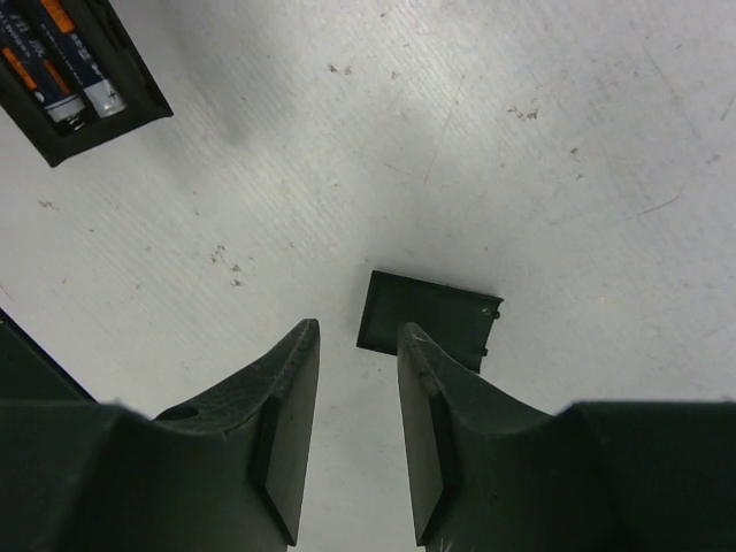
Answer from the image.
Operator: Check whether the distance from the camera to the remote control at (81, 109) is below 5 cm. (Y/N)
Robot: N
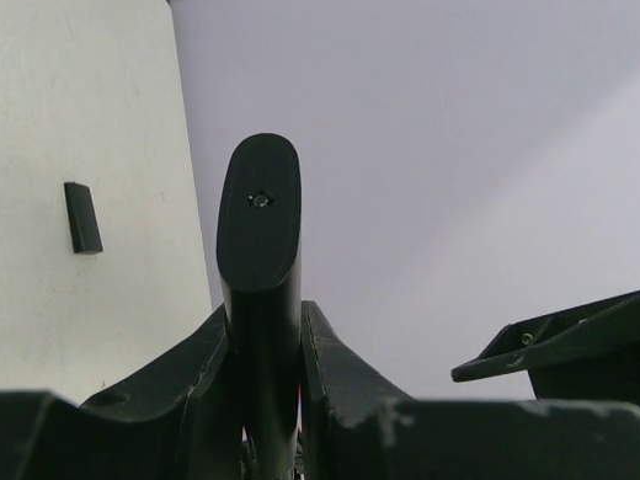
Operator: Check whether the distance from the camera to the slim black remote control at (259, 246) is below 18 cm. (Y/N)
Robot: Y
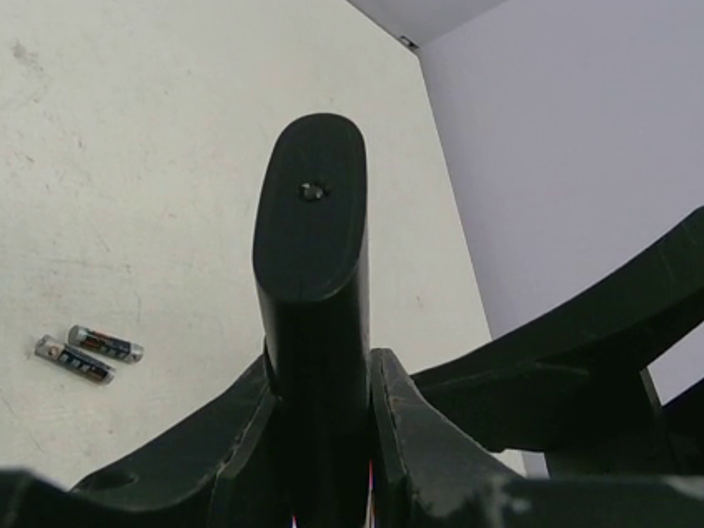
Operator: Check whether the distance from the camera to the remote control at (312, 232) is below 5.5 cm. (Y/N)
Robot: N
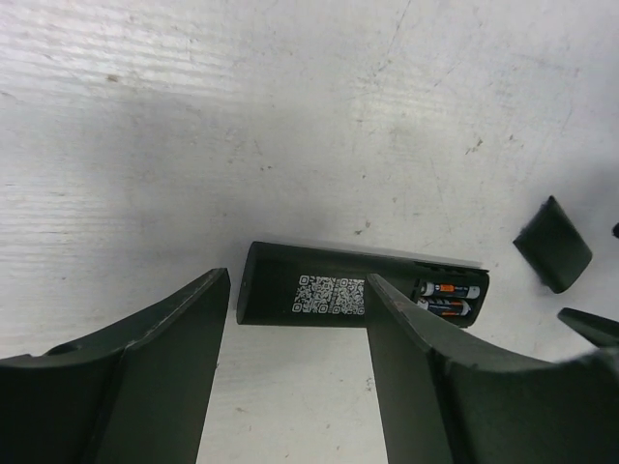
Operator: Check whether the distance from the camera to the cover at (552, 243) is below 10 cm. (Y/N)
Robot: N
